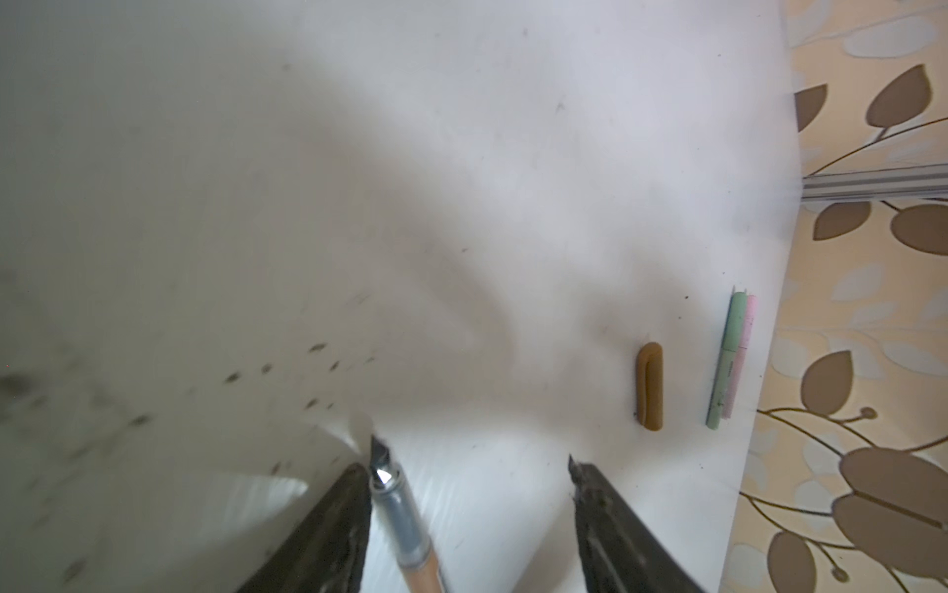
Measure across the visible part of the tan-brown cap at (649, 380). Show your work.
True span ≈ 6.0 cm
Endpoints: (649, 342), (649, 430)
Span in the image = 430 − 342 = 88 px
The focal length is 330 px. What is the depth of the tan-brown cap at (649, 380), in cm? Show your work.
Depth = focal length × true span / span in the image = 330 × 6.0 / 88 = 22.5 cm
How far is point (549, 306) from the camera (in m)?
0.146
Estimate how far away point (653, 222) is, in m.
0.204
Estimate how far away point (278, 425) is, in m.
0.081
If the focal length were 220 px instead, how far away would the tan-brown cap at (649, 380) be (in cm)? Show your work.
Depth = focal length × true span / span in the image = 220 × 6.0 / 88 = 15.0 cm
